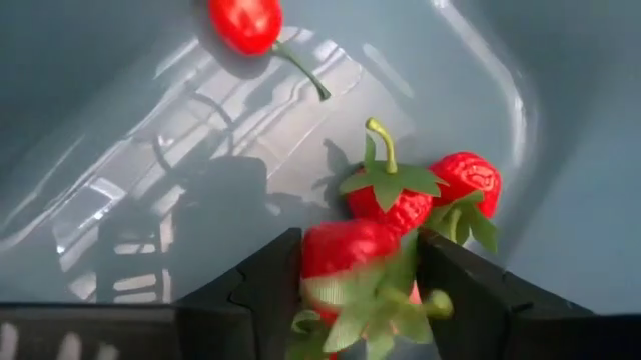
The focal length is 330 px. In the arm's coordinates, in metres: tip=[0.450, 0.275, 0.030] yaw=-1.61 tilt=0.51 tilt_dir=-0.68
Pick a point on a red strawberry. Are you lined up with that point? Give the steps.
Red strawberry: at (349, 262)
Where the gripper would land: (353, 239)
Gap right in the picture ≈ -0.009 m
Gap up in the picture ≈ -0.004 m
Picture right, in the arm's axes = (cos(yaw), sin(yaw)) = (cos(-1.61), sin(-1.61)) = (-0.039, -0.999)
Picture up, in the arm's axes = (-sin(yaw), cos(yaw)) = (0.999, -0.039)
Move = gap right * picture right + gap up * picture up = -0.009 * (-0.039, -0.999) + (-0.004) * (0.999, -0.039) = (-0.004, 0.009) m
Goal = tip + move = (0.450, 0.275) + (-0.004, 0.009) = (0.446, 0.284) m
Length of the move = sqrt((-0.004)^2 + 0.009^2) = 0.010 m
Lined up (within 0.02 m)? 0.010 < 0.02, so yes
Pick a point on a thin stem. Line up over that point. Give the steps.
Thin stem: at (303, 69)
Where the gripper would land: (353, 239)
Gap right in the picture ≈ -0.012 m
Gap up in the picture ≈ 0.066 m
Picture right, in the arm's axes = (cos(yaw), sin(yaw)) = (cos(-1.61), sin(-1.61)) = (-0.039, -0.999)
Picture up, in the arm's axes = (-sin(yaw), cos(yaw)) = (0.999, -0.039)
Move = gap right * picture right + gap up * picture up = -0.012 * (-0.039, -0.999) + 0.066 * (0.999, -0.039) = (0.066, 0.009) m
Goal = tip + move = (0.450, 0.275) + (0.066, 0.009) = (0.516, 0.284) m
Length of the move = sqrt(0.066^2 + 0.009^2) = 0.067 m
Lined up to begin with (within 0.02 m)? 0.067 >= 0.02, so no
